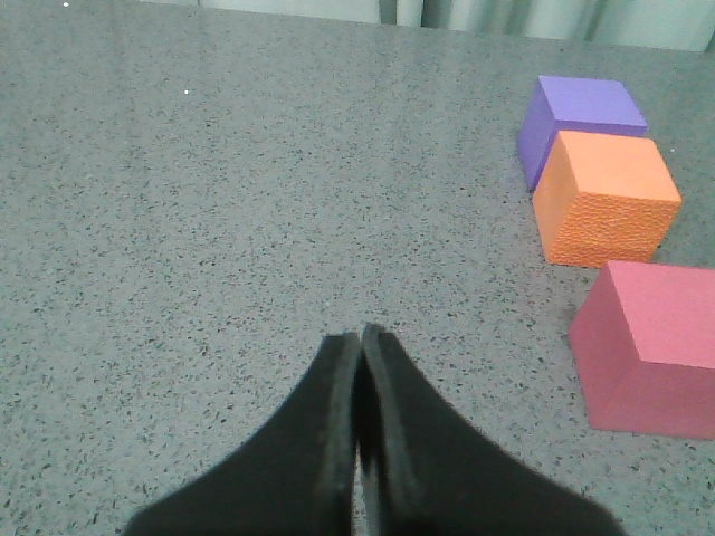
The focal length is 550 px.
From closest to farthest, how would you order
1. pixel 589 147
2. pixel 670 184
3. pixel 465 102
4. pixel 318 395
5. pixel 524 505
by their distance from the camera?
pixel 524 505
pixel 318 395
pixel 670 184
pixel 589 147
pixel 465 102

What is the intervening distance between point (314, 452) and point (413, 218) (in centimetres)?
30.7

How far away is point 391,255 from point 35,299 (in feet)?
0.674

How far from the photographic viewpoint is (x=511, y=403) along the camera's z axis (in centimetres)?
27.6

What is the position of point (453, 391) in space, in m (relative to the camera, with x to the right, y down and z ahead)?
(0.048, 0.075, 0.279)

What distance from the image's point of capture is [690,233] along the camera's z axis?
37.9 centimetres

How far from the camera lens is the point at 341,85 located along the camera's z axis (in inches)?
19.59

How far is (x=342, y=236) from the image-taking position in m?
0.356

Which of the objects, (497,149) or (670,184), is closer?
(670,184)

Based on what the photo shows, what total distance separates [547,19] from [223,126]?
1.230 ft

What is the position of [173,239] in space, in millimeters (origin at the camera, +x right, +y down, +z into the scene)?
(-116, -2, 345)

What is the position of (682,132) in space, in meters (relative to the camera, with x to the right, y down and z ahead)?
(0.277, -0.095, 0.472)

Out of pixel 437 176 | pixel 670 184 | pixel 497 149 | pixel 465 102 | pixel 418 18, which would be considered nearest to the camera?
pixel 670 184

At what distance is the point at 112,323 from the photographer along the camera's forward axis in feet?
0.977

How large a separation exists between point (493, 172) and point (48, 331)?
0.310 m

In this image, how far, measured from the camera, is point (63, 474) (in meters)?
0.240

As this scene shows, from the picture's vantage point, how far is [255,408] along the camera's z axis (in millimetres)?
267

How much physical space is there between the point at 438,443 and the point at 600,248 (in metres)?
0.296

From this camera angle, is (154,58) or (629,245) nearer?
(629,245)

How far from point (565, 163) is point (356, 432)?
0.917ft

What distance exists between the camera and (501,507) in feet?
0.200

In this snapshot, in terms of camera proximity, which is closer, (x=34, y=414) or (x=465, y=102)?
(x=34, y=414)

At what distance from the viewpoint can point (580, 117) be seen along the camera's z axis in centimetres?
36.6
